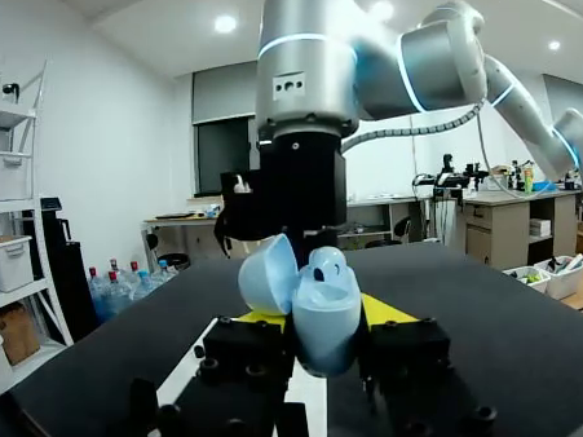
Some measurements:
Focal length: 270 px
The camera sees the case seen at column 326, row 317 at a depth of 8.7 cm.
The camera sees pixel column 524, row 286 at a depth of 30.0 cm.
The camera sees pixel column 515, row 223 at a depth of 130.9 cm.
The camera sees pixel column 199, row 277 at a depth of 60.0 cm.
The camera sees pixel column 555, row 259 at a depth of 111.5 cm.
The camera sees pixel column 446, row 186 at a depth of 187.9 cm.
